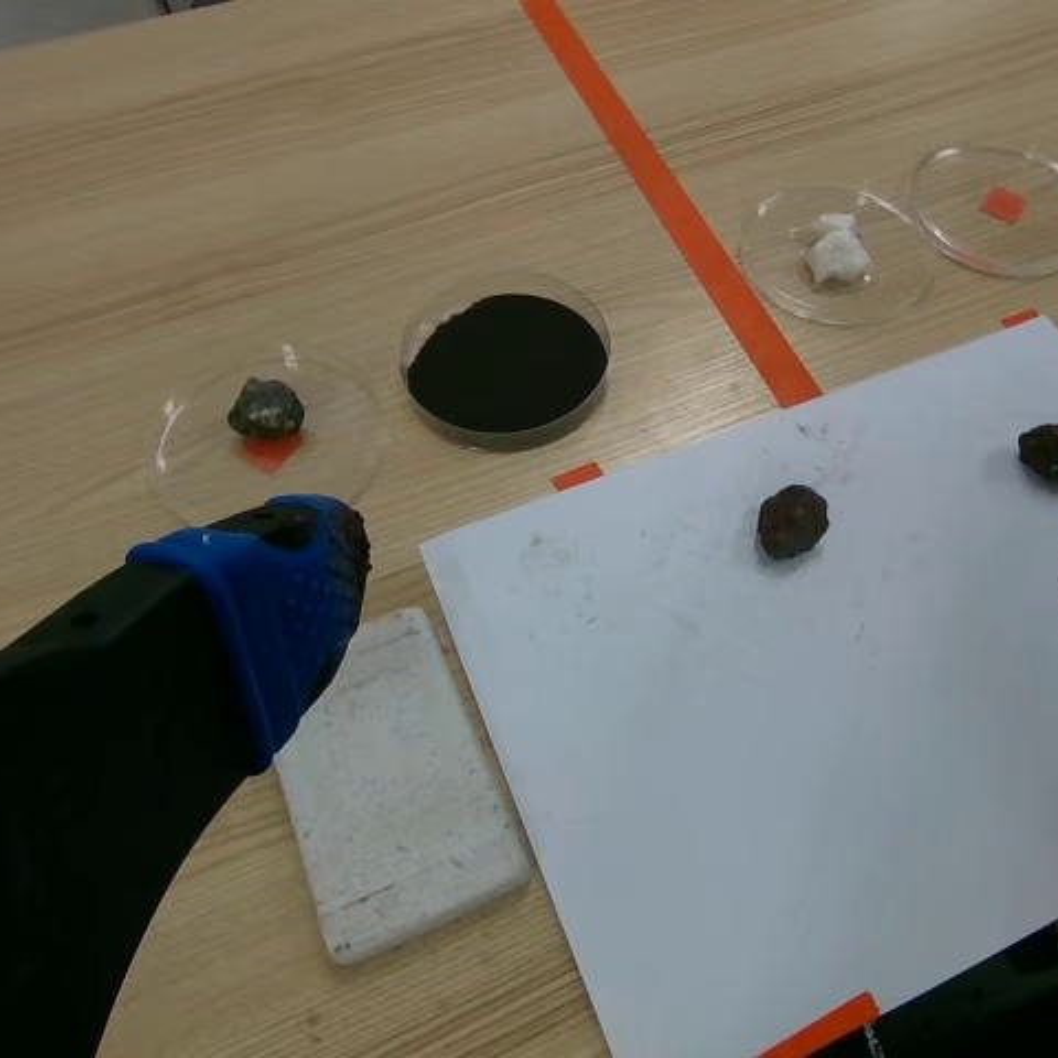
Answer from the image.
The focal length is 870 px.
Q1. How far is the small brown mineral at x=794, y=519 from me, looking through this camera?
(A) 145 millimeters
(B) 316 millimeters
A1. B

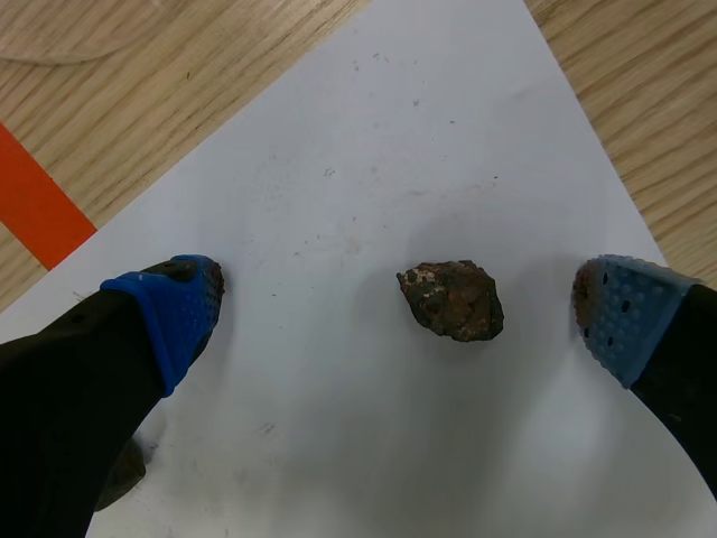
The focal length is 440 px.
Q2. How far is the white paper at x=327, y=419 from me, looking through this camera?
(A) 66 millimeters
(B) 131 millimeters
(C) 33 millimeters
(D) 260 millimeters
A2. B

